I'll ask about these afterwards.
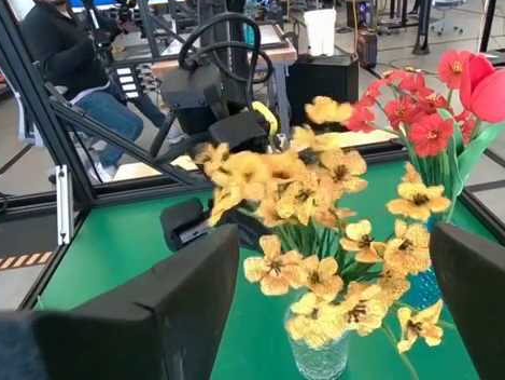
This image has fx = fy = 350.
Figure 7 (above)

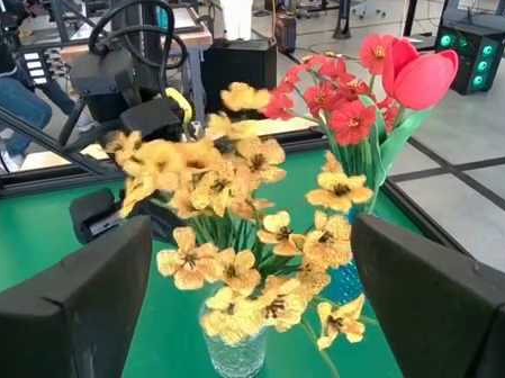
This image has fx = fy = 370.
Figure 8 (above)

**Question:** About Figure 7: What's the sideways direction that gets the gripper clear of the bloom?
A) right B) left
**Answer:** B

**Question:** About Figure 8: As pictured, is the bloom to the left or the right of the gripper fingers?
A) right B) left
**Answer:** A

